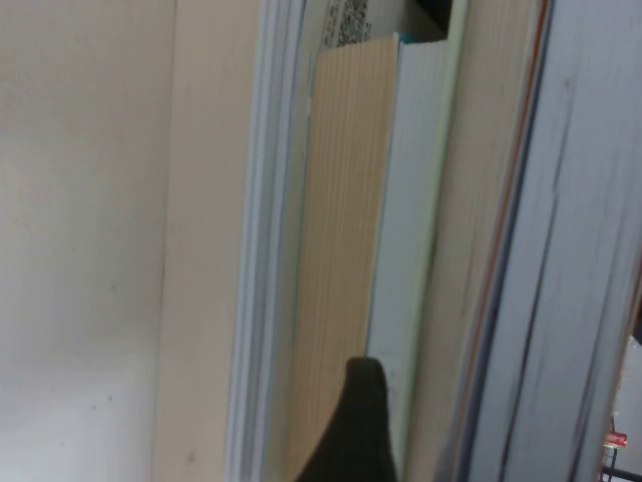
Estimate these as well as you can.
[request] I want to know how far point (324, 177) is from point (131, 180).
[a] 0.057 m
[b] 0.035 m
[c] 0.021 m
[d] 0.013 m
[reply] a
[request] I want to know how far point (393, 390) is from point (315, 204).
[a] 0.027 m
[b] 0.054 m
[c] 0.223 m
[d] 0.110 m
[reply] b
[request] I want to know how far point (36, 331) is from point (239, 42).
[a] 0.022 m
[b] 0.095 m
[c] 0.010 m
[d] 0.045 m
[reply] b
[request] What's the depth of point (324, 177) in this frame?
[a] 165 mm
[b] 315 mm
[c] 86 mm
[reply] a
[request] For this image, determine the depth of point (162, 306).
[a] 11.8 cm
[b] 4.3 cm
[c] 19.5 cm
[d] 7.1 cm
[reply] c
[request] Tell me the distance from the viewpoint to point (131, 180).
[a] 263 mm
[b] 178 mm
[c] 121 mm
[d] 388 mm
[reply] b
